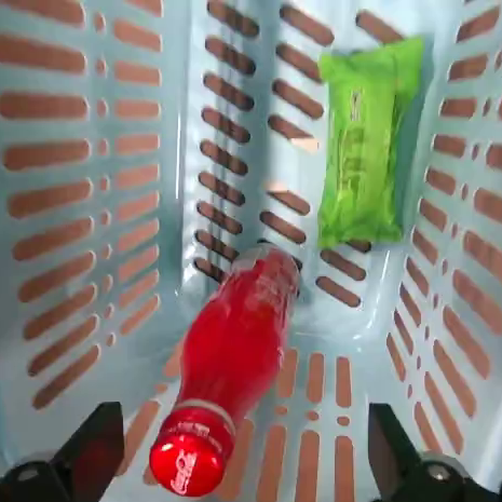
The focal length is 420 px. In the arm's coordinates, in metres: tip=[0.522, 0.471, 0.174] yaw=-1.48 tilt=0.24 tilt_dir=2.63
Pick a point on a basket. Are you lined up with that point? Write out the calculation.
Basket: pixel (54, 162)
Going straight down, the gripper lands at: (248, 407)
Error right in the image ≈ -0.094 m
Error up in the image ≈ 0.085 m
Image right, in the arm's axes = (cos(yaw), sin(yaw)) = (cos(-1.48), sin(-1.48)) = (0.091, -0.996)
Image up, in the arm's axes = (-sin(yaw), cos(yaw)) = (0.996, 0.091)
Move = error right × image right + error up × image up = -0.094 × (0.091, -0.996) + 0.085 × (0.996, 0.091) = (0.076, 0.101) m
New position = tip + move = (0.522, 0.471) + (0.076, 0.101) = (0.598, 0.572) m
Distance to move = √(0.076² + 0.101²) = 0.126 m
Lined up (within 0.02 m)? 0.126 ≥ 0.02, so no
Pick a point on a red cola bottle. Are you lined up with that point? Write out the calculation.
Red cola bottle: pixel (234, 355)
Going straight down, the gripper lands at: (248, 407)
Error right in the image ≈ -0.010 m
Error up in the image ≈ 0.009 m
Image right, in the arm's axes = (cos(yaw), sin(yaw)) = (cos(-1.48), sin(-1.48)) = (0.091, -0.996)
Image up, in the arm's axes = (-sin(yaw), cos(yaw)) = (0.996, 0.091)
Move = error right × image right + error up × image up = -0.010 × (0.091, -0.996) + 0.009 × (0.996, 0.091) = (0.008, 0.011) m
New position = tip + move = (0.522, 0.471) + (0.008, 0.011) = (0.530, 0.482) m
Distance to move = √(0.008² + 0.011²) = 0.014 m
Lined up (within 0.02 m)? 0.014 < 0.02, so yes
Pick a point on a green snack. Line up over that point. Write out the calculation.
Green snack: pixel (366, 139)
Going straight down, the gripper lands at: (248, 407)
Error right in the image ≈ 0.046 m
Error up in the image ≈ 0.091 m
Image right, in the arm's axes = (cos(yaw), sin(yaw)) = (cos(-1.48), sin(-1.48)) = (0.091, -0.996)
Image up, in the arm's axes = (-sin(yaw), cos(yaw)) = (0.996, 0.091)
Move = error right × image right + error up × image up = 0.046 × (0.091, -0.996) + 0.091 × (0.996, 0.091) = (0.095, -0.038) m
New position = tip + move = (0.522, 0.471) + (0.095, -0.038) = (0.617, 0.433) m
Distance to move = √(0.095² + (-0.038)²) = 0.102 m
Lined up before the move (within 0.02 m)? 0.102 ≥ 0.02, so no
